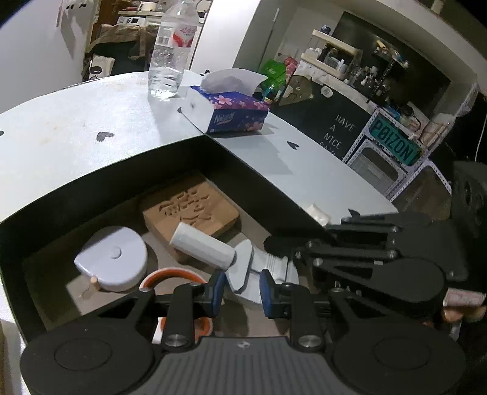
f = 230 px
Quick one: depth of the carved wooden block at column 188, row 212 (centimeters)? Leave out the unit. 19.0
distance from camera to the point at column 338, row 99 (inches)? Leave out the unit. 46.4
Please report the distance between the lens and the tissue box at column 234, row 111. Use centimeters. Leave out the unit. 31.0
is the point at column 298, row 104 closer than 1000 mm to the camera No.
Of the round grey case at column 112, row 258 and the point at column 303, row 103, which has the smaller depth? round grey case at column 112, row 258
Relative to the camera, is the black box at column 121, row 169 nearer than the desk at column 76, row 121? Yes.
